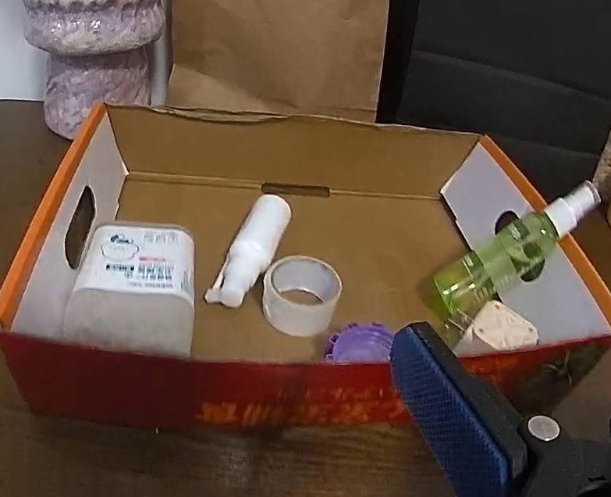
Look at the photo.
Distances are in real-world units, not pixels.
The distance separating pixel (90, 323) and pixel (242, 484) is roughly 0.11 m.
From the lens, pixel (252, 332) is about 0.28 m away.
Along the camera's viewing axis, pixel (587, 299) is 0.26 m out.
